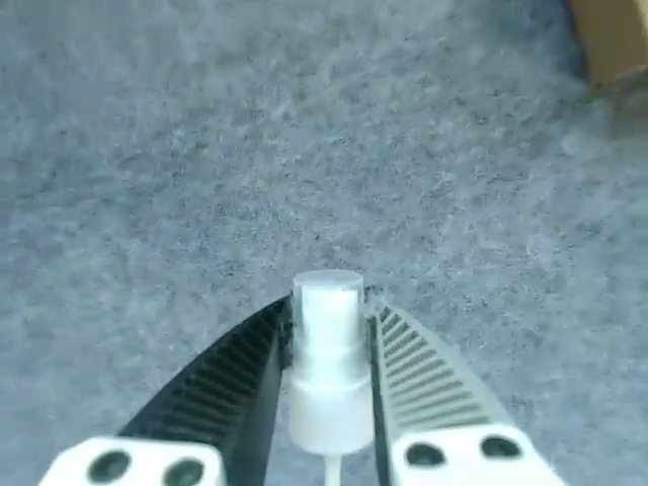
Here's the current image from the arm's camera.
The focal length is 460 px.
Depth to the surface at (x=173, y=39), please. I need it in cm. Answer: 19.5
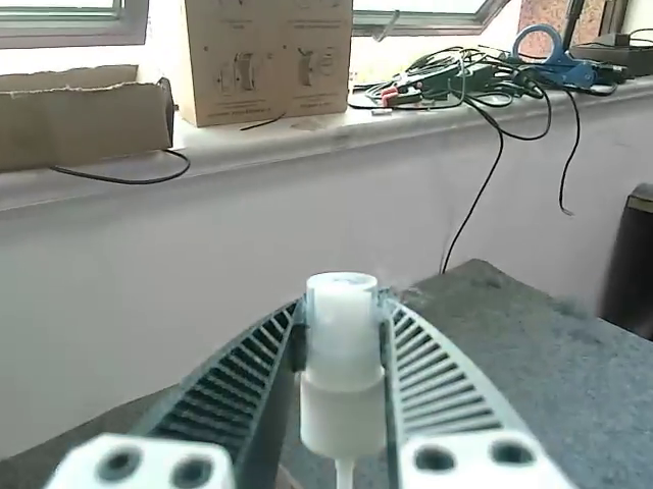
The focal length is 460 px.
Depth to the surface at (x=365, y=43), please. I need it in cm. Answer: 108.0
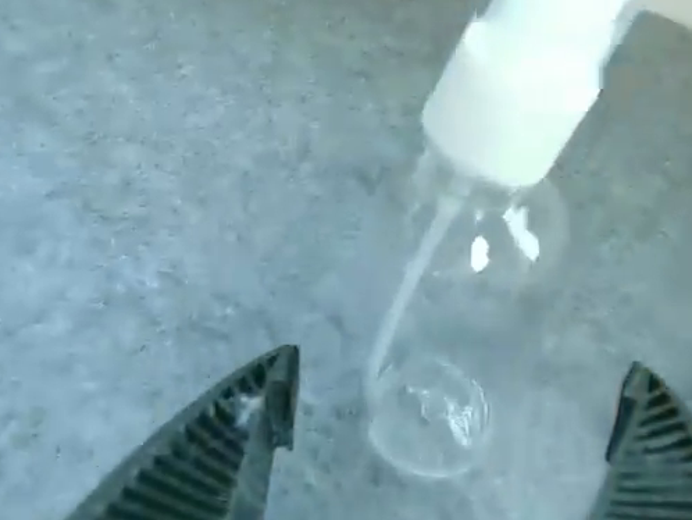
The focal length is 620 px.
Depth to the surface at (x=161, y=50), please. I need it in cm. Answer: 30.7
